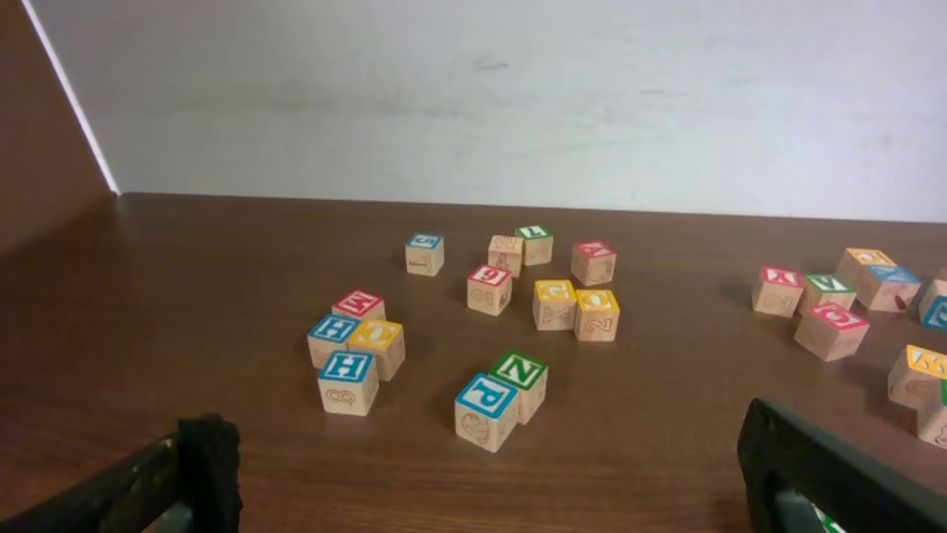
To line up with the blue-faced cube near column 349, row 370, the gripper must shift left.
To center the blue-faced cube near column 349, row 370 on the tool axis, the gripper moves 80 millimetres to the left and 125 millimetres down.
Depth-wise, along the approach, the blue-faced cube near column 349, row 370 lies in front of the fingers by 179 millimetres.
